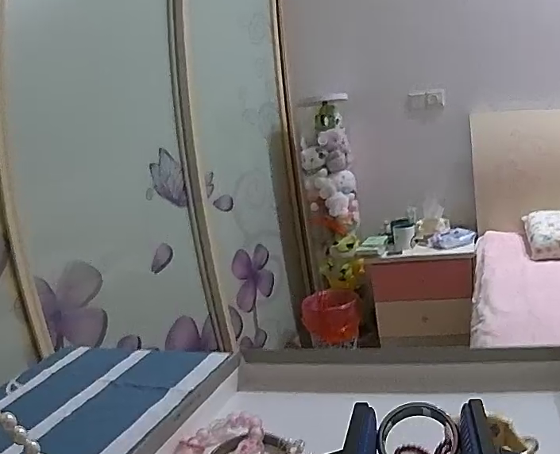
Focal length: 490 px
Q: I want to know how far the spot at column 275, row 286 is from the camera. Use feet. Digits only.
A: 7.3
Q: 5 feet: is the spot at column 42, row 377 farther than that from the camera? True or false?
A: false
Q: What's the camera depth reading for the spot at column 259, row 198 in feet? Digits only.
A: 7.1
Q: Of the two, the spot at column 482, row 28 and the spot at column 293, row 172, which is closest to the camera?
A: spot at column 482, row 28
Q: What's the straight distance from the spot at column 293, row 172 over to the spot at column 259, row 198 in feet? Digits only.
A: 1.1
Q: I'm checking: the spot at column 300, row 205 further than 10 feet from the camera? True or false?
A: false
